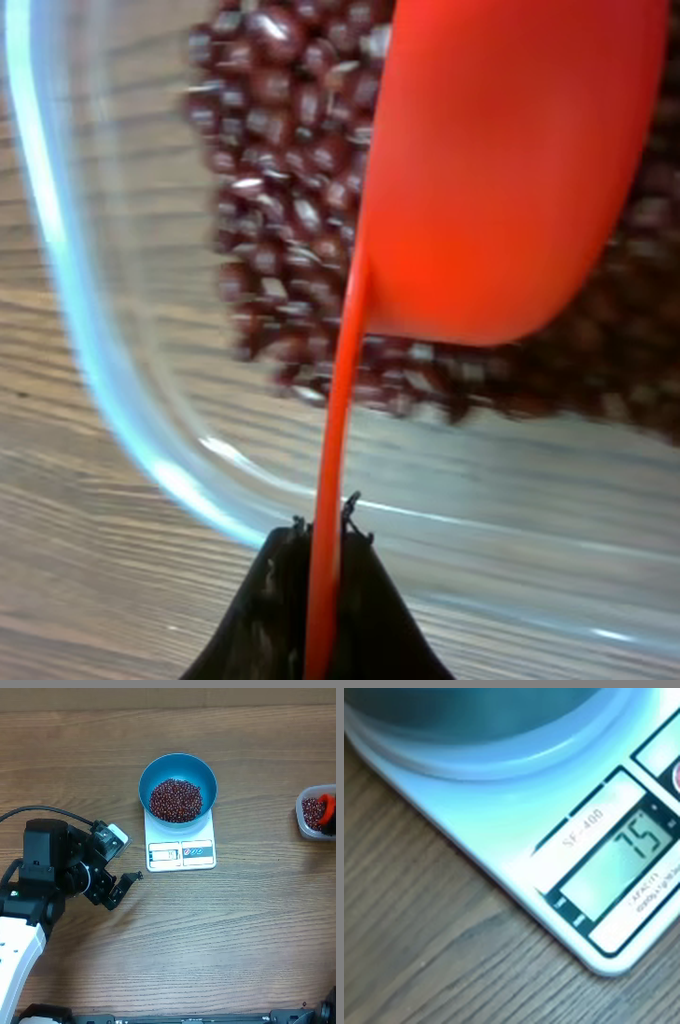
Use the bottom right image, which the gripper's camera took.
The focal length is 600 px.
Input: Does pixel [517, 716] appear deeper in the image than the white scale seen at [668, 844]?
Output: no
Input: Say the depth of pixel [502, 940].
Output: It's 10.3 inches away.
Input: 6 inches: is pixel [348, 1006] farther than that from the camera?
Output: yes
